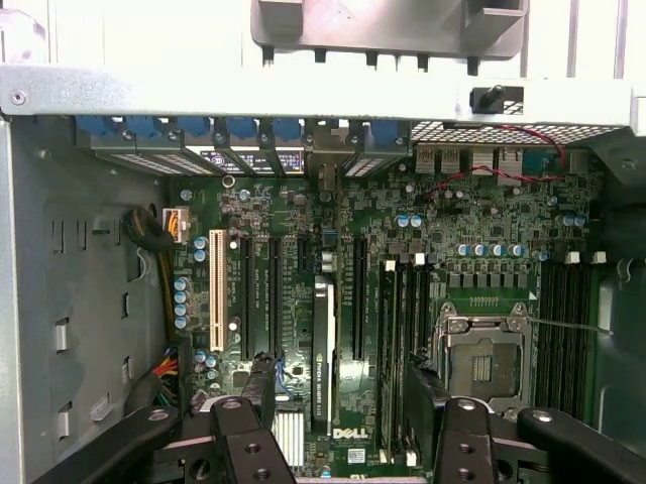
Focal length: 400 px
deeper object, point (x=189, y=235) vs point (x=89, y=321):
Point (x=189, y=235).
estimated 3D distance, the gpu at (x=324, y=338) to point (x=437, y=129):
134 millimeters.
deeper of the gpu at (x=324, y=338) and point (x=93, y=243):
The gpu at (x=324, y=338).
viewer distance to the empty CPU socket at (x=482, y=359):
301 millimeters.
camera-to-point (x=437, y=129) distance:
222 millimeters.
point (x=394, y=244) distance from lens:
290 millimeters.
